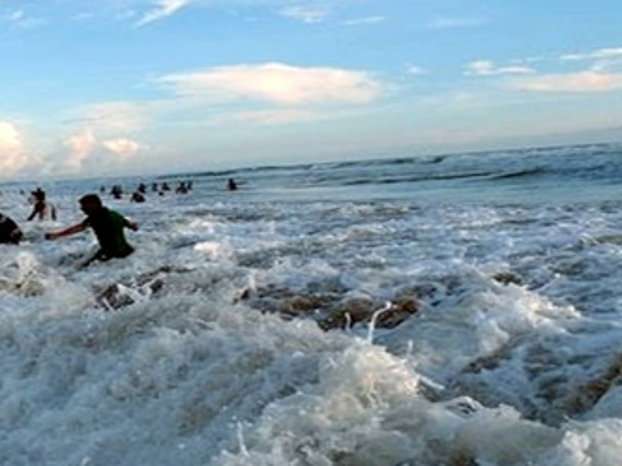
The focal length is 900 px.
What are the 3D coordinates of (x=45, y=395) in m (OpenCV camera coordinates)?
(-2.00, 1.23, 6.64)

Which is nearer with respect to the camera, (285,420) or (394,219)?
(285,420)

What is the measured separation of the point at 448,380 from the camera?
593cm

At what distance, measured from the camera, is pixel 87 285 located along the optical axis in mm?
11214

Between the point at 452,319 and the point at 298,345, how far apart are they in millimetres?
1440

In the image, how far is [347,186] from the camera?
178 ft

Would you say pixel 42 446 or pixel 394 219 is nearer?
pixel 42 446

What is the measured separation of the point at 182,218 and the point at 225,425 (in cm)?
2073

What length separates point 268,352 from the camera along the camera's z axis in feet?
20.6

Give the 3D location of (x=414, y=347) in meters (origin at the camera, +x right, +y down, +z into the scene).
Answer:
(0.75, 0.84, 6.71)

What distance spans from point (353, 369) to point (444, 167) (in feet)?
236

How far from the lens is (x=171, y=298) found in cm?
810

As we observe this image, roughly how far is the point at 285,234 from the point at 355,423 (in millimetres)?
12730

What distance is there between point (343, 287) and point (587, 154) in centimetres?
6427

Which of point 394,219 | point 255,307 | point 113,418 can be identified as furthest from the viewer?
point 394,219

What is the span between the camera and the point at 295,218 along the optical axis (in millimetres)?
23291

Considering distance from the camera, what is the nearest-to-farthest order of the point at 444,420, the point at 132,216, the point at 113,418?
the point at 444,420
the point at 113,418
the point at 132,216

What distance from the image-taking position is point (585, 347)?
619 cm

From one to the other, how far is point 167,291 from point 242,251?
409cm

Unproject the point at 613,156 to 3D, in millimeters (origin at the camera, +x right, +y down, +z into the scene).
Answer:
(19280, -4933, 60081)

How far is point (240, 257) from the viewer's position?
44.6 ft

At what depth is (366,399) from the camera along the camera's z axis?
17.3 ft

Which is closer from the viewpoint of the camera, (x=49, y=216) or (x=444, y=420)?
(x=444, y=420)
